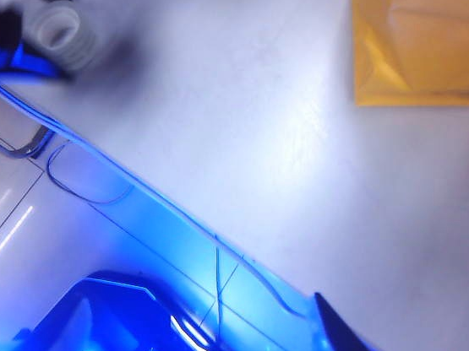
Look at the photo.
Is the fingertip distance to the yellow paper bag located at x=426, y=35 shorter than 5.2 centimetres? No.
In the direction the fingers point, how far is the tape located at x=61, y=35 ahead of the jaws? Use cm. 21.2 centimetres.
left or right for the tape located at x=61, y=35 Left.
